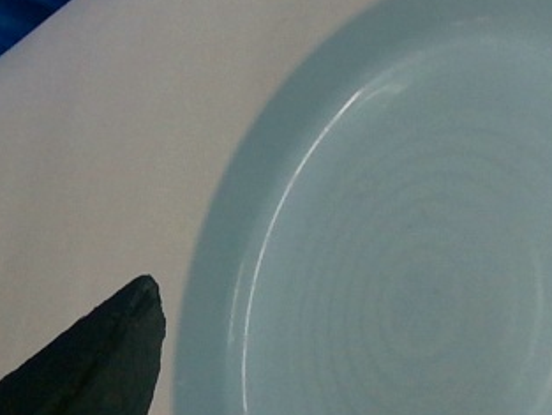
(1) Which one's nearer, the tray seen at (471, 271) or the surface at (394, 159)?
[A] the tray seen at (471, 271)
[B] the surface at (394, 159)
Solution: [A]
(2) The surface at (374, 161) is how far from the camera?
[A] 0.086 meters
[B] 0.139 meters
[C] 0.224 meters
[D] 0.053 meters
Solution: [C]
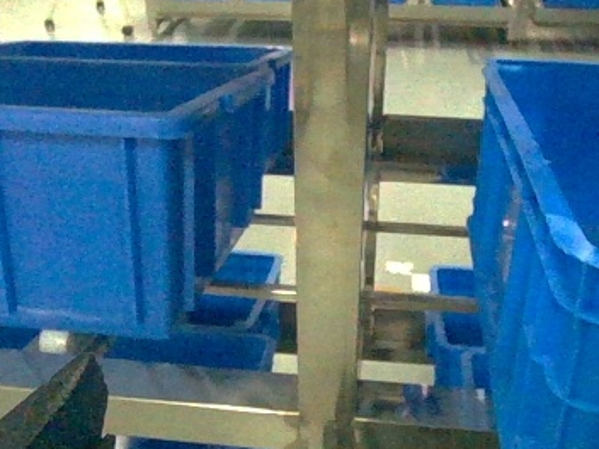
(3) Which one's nearer, the surface at (74, 398) or the surface at (165, 123)?
[A] the surface at (165, 123)
[B] the surface at (74, 398)
Solution: [B]
(4) The surface at (305, 11) is how far from the camera?
[A] 0.506 meters
[B] 0.148 meters
[C] 0.336 meters
[D] 0.223 meters
Solution: [C]
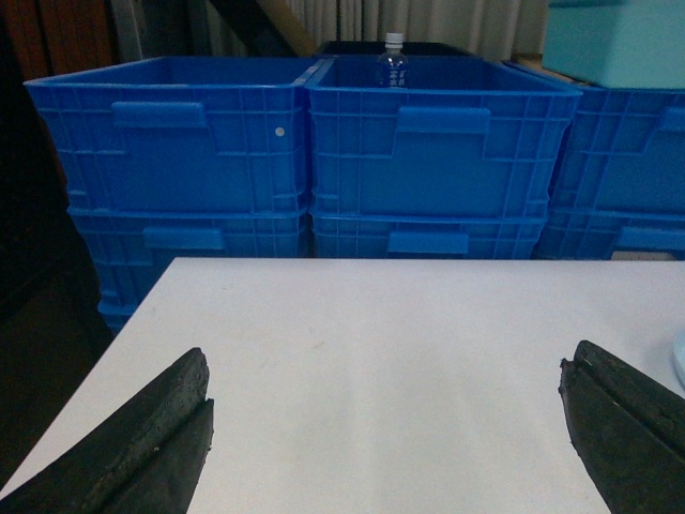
(5) Which one's nearer, the surface at (245, 324) or the surface at (639, 406)?
[A] the surface at (639, 406)
[B] the surface at (245, 324)
Solution: [A]
(6) The surface at (214, 306) is how far from the camera?
[A] 0.240 meters
[B] 0.959 meters
[C] 0.120 meters
[D] 0.480 meters
Solution: [D]
